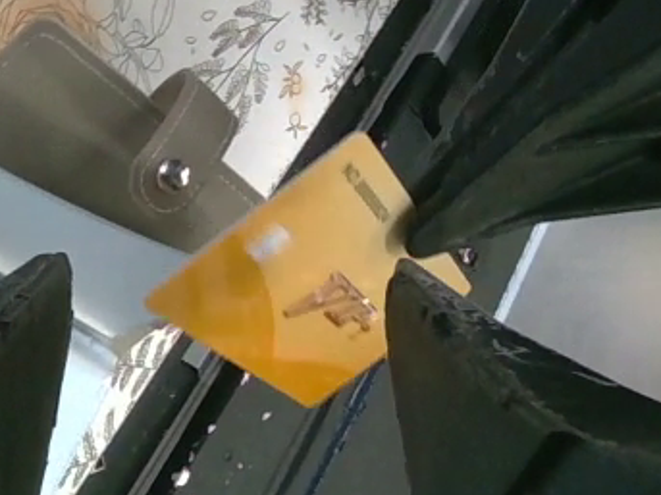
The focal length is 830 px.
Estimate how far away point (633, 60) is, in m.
0.15
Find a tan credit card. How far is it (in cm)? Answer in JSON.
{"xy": [274, 295], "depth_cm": 17.4}
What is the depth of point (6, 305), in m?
0.12
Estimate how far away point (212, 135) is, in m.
0.23
